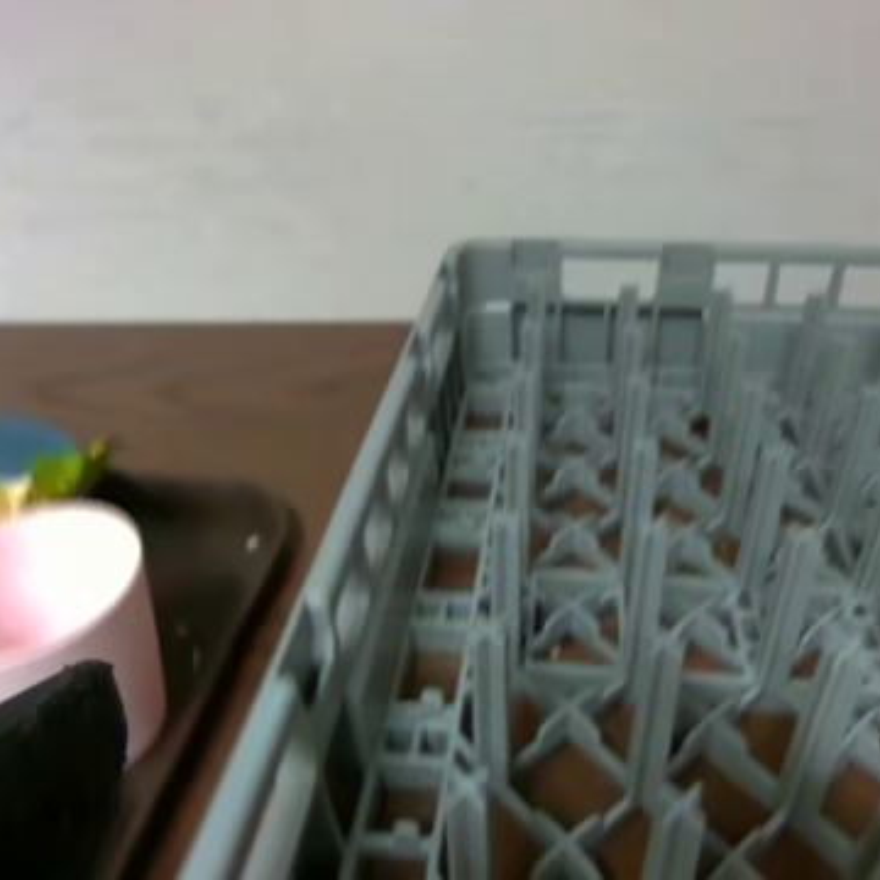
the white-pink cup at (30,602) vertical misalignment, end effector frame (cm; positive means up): -10.9
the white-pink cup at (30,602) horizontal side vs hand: left
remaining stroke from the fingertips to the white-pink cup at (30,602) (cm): 17.1
